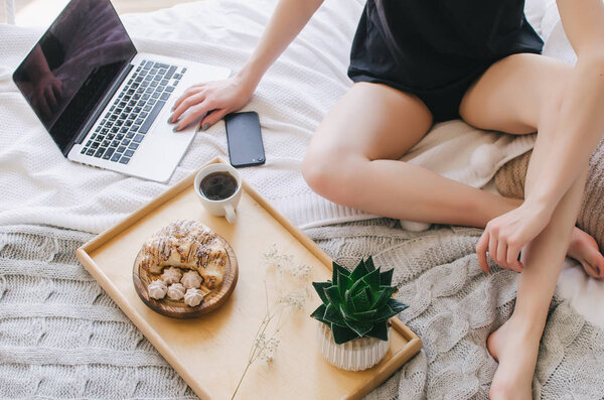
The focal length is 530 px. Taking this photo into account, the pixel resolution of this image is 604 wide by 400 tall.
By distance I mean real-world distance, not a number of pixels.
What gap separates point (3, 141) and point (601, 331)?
4.10 feet

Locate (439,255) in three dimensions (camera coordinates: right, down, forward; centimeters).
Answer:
(26, 11, 101)

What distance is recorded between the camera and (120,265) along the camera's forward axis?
0.96 meters

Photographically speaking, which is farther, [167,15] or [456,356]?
[167,15]

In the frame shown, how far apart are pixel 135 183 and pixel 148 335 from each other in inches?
14.2

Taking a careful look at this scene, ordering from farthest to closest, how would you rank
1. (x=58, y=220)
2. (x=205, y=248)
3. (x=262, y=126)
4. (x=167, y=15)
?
(x=167, y=15) > (x=262, y=126) > (x=58, y=220) > (x=205, y=248)

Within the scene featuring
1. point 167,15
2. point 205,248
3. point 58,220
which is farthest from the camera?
point 167,15

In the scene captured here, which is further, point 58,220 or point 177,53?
point 177,53

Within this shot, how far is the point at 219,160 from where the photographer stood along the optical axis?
1.07 metres

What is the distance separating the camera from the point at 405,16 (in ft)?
3.58

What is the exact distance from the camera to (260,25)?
143cm

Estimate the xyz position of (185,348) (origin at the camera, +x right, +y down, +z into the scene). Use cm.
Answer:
(-19, 24, 86)

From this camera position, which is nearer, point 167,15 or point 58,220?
point 58,220

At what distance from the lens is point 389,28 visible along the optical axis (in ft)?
3.63

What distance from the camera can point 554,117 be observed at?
94cm

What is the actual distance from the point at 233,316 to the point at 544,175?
57 centimetres

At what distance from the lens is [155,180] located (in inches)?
44.2

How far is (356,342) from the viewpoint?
0.77 meters

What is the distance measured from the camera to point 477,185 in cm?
109

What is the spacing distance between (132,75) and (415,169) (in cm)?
72

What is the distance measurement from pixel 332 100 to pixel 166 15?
55 centimetres

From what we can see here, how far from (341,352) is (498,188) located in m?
0.53

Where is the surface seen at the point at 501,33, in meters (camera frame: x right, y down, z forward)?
(0.41, -0.34, 1.08)
